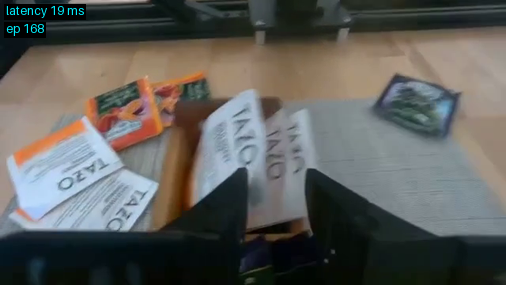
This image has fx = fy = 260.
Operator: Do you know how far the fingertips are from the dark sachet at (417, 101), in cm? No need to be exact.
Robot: 22 centimetres
